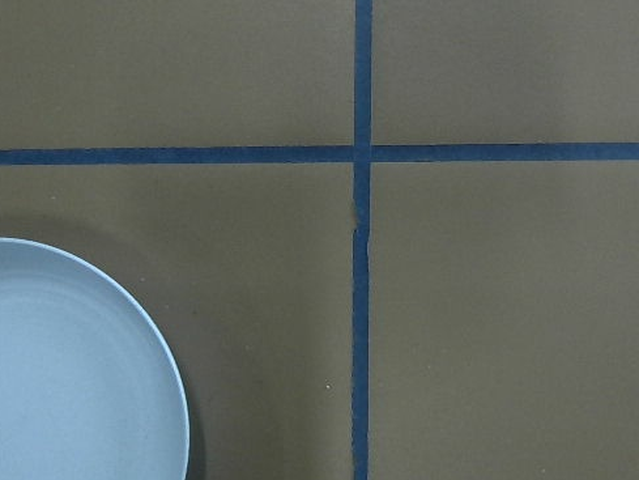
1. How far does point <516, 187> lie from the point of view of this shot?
356 millimeters
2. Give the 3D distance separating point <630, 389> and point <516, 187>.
137 millimeters
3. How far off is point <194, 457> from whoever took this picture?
377 millimeters
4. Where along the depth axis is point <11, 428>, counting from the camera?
387 millimeters
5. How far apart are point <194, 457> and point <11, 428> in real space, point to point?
118 millimeters
